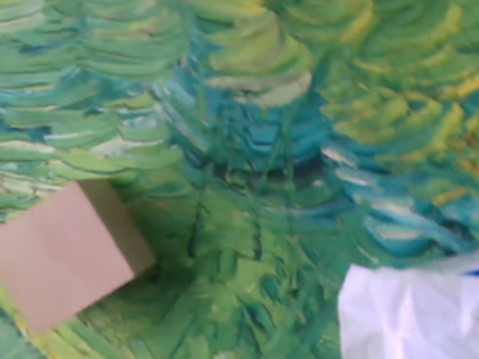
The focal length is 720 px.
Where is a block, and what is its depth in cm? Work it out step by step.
Position in the image: (71, 249)
Opposite edges: (5, 290), (128, 215)
Apparent span = √((128 − 5)² + (290 − 215)²) = 144 px
Actual span ≈ 7.6 cm
Distance from the camera = focal length × actual span ÷ apparent span = 720 × 7.6 ÷ 144 = 38.0 cm
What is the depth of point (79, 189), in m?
0.368
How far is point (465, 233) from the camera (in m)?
0.427
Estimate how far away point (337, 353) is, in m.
0.430
